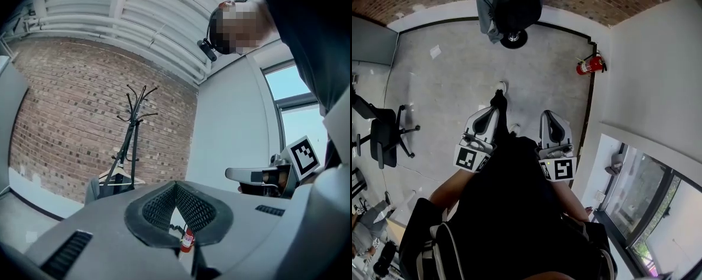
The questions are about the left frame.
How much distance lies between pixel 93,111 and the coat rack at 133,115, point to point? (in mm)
around 561 millimetres
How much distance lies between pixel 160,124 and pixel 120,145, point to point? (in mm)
around 564 millimetres
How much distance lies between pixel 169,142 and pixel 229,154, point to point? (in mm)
around 775 millimetres
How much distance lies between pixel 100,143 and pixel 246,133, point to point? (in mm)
around 1578 millimetres
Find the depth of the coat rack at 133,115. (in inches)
around 28.1 inches
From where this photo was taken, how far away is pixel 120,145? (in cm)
around 90.8 centimetres
